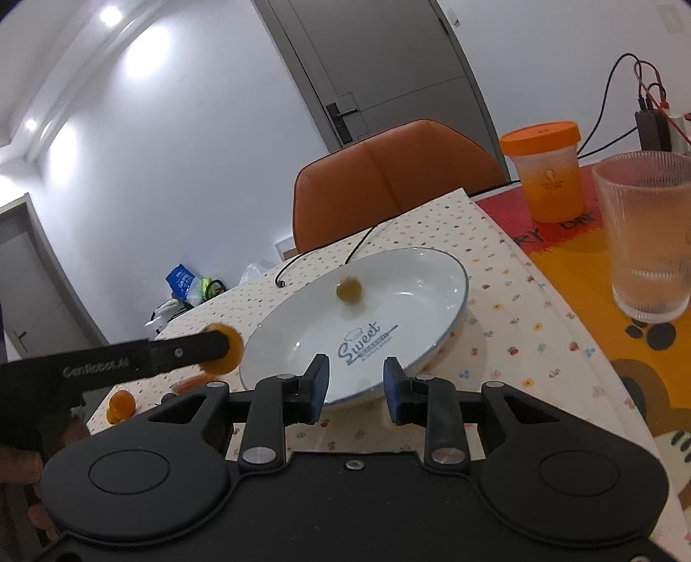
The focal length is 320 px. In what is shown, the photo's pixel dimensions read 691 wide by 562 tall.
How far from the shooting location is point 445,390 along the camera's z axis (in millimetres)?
91

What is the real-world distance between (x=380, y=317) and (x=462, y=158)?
503 millimetres

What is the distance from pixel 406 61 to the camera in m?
1.366

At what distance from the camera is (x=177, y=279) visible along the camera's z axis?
182.8 centimetres

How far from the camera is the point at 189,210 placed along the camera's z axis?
5.929ft

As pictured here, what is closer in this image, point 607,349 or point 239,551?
point 239,551

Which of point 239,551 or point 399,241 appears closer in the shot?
point 239,551

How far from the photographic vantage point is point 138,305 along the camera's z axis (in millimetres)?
2173

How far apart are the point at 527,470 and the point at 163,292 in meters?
2.509

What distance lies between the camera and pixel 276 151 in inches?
64.48

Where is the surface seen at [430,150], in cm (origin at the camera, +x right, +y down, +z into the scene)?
(16.8, -30.2, 66.8)

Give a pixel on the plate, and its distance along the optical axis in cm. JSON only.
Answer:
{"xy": [423, 281], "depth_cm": 29.6}

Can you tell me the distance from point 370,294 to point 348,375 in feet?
0.354

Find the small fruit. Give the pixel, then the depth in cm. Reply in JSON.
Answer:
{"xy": [349, 290], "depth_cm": 33.5}

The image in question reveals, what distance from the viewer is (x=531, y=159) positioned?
29.5 cm

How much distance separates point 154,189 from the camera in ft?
5.748

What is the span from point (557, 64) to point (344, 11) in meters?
1.183

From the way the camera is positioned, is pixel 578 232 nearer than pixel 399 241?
Yes

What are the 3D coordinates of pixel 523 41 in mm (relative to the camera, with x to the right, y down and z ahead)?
(573, -833, 755)
